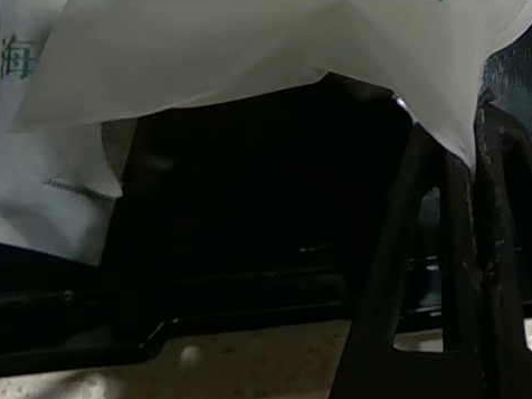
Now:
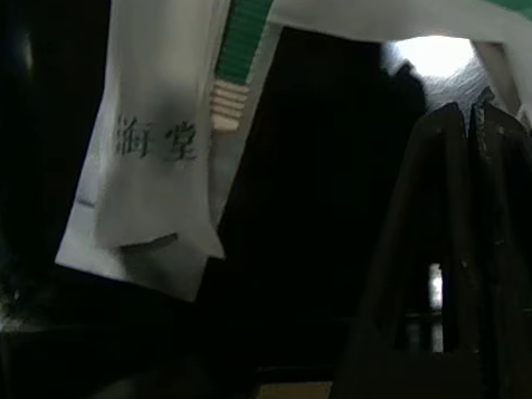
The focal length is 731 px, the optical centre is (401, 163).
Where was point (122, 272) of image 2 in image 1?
[17, 237]
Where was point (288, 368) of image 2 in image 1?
[199, 319]
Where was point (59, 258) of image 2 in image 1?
out of view
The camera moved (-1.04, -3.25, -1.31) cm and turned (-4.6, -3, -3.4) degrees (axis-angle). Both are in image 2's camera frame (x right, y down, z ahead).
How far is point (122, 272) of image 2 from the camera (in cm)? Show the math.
In image 1: (17, 237)
Lens distortion: small
Corrected for the turn = (17, 237) rotated by (4.6, 3, 3.4) degrees = (64, 156)
Shift in y = 156 - 272 = -116 px
Pixels from centre = 156 - 163 = -7 px
Depth = (focal length * move down - pixels from centre * move ahead) / shift = (731 * (-3.25) - (-7) * (-1.31)) / (-116) = (-2375.75 - 9.17) / (-116) = -2384.92 / (-116) = 20.6 cm
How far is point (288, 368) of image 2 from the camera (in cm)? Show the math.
In image 1: (199, 319)
Lens distortion: small
Corrected for the turn = (199, 319) rotated by (4.6, 3, 3.4) degrees = (235, 246)
Shift in y = 246 - 368 = -122 px
Pixels from centre = 246 - 163 = 83 px
Depth = (focal length * move down - pixels from centre * move ahead) / shift = (731 * (-3.25) - 83 * (-1.31)) / (-122) = (-2375.75 - (-108.73)) / (-122) = -2267.02 / (-122) = 18.6 cm
